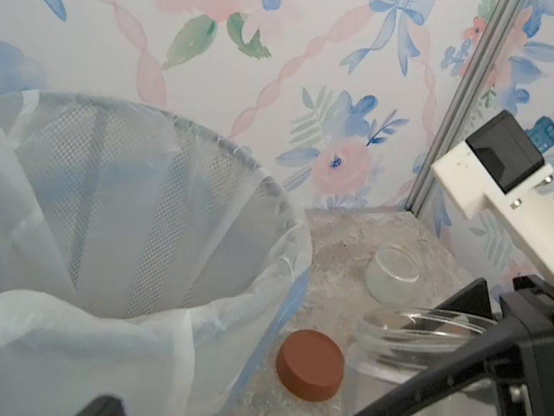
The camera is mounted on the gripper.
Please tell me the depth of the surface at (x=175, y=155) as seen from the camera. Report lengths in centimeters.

42.6 centimeters.

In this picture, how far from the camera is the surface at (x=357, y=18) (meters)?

0.743 meters.

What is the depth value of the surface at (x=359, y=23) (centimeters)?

75.2 centimeters.

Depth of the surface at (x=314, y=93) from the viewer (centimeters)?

79.3 centimeters.

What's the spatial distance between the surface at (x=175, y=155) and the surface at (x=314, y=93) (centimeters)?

41.7 centimeters.

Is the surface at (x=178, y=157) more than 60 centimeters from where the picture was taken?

No.

